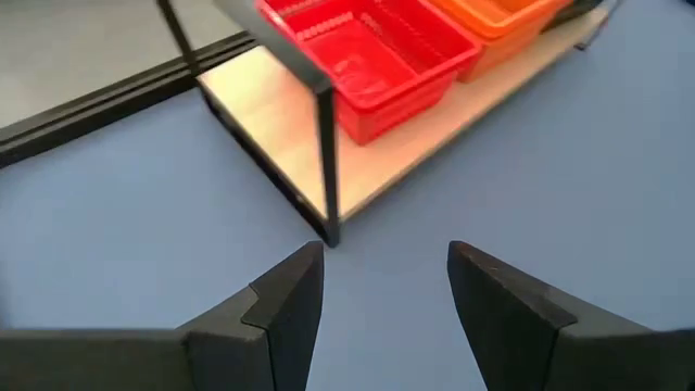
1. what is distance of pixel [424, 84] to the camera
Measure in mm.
About 245 millimeters.
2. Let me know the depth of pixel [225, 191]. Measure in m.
About 0.317 meters.
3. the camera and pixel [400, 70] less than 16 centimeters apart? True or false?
False.
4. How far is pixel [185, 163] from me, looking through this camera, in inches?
About 13.0 inches.
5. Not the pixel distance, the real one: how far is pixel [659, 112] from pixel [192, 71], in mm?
About 496 millimeters.
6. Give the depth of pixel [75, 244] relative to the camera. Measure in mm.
About 286 millimeters.
